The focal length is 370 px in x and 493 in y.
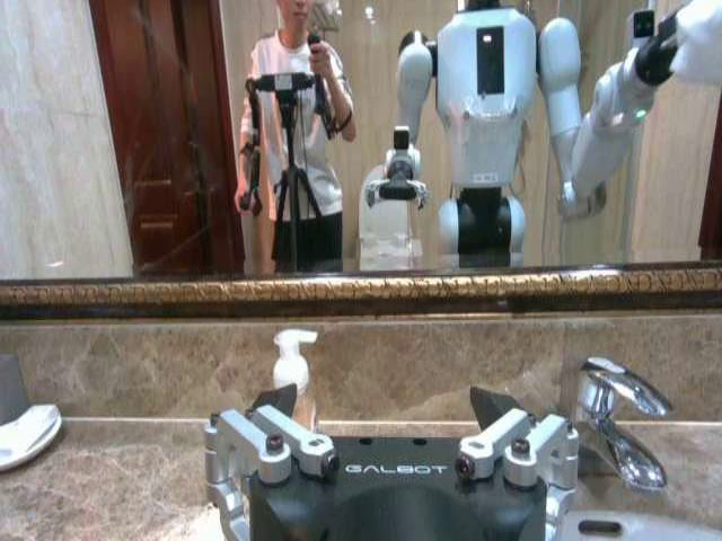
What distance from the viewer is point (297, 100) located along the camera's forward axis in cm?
100.6

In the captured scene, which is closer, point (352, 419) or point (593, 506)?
point (593, 506)

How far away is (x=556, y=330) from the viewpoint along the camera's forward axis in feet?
1.69

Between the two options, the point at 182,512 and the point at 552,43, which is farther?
the point at 552,43

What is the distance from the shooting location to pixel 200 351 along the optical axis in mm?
564

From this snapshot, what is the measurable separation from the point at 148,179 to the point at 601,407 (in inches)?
82.43

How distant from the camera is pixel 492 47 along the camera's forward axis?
67.6cm

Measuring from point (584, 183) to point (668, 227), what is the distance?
4.899 feet

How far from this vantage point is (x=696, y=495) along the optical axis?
427 millimetres

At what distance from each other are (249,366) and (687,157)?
6.720 feet

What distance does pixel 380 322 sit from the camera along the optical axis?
536mm

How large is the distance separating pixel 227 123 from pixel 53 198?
0.99 m

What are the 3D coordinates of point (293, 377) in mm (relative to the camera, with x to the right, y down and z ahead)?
(-85, 92, 435)

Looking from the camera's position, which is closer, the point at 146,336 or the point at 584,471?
the point at 584,471

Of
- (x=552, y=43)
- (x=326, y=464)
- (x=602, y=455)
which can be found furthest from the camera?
(x=552, y=43)

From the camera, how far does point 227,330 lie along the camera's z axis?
55.3 centimetres

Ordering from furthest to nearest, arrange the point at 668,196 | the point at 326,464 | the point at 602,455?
1. the point at 668,196
2. the point at 602,455
3. the point at 326,464

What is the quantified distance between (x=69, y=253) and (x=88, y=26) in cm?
49.7

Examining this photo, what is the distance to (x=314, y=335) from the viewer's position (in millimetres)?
427

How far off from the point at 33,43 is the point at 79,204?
1.007 ft

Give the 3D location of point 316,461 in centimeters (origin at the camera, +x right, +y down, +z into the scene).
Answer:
(-1.7, 4.8, 12.5)

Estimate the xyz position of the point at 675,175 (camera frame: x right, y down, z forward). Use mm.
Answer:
(1442, -343, 1704)

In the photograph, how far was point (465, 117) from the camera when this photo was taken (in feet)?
2.29
